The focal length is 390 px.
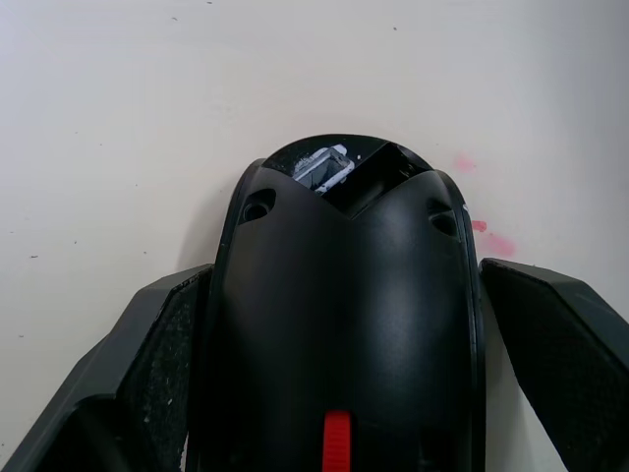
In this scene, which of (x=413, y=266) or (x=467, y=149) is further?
(x=467, y=149)

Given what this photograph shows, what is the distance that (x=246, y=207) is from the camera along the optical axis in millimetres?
92

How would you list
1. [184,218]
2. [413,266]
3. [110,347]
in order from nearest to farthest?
[110,347]
[413,266]
[184,218]

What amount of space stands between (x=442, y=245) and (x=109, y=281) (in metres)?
0.09

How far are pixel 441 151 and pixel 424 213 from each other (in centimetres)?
4.9

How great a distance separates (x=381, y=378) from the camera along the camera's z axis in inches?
2.87

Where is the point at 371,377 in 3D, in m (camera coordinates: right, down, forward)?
(0.011, 0.027, 0.073)

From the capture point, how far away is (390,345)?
0.08 meters

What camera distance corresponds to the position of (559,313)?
70 millimetres

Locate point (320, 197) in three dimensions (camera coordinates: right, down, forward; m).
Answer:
(0.001, -0.009, 0.090)

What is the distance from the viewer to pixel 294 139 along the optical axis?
13.2cm

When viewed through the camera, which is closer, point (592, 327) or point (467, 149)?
point (592, 327)

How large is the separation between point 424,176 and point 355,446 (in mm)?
62

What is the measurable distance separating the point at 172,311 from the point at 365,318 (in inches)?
1.46

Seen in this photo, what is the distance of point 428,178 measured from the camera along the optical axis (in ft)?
0.31

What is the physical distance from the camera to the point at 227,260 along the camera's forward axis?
0.281 ft

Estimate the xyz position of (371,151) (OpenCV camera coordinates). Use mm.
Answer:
(15, -23, 106)

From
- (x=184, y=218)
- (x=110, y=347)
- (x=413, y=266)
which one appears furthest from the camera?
(x=184, y=218)

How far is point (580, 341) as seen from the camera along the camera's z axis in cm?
6.5

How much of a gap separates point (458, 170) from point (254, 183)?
0.07m

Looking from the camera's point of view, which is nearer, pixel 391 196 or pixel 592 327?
pixel 592 327

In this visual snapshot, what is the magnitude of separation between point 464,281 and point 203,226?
0.07 metres

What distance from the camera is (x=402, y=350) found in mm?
75
